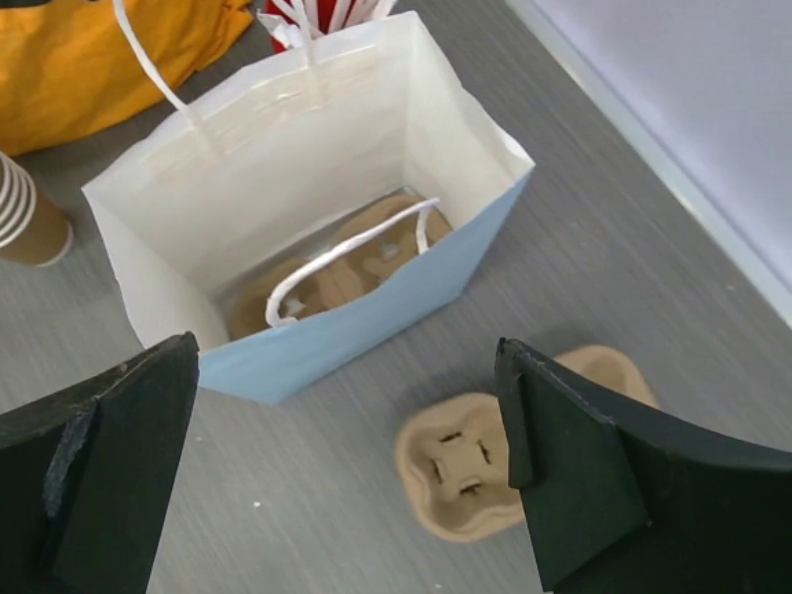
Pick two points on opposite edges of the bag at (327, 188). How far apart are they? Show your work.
Physical size ≈ 21.4 cm
Edges: (126, 306), (477, 102)
Size in the image = √((477 − 126)² + (306 − 102)²) = 406 px
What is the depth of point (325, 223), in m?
0.506
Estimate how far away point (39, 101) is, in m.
0.520
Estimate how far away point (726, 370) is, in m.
0.503
